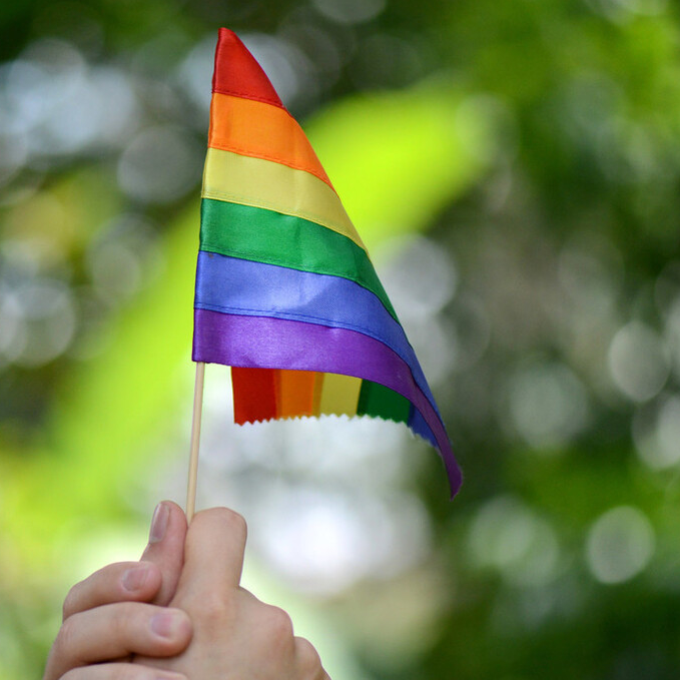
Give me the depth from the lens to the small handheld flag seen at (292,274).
around 60.7 centimeters

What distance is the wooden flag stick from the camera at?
around 57.9 centimeters

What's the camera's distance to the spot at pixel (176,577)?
around 56.8 centimeters

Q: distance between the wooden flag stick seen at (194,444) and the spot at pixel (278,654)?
around 9.1 centimeters

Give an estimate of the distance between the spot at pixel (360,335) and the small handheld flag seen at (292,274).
around 3.9 centimeters

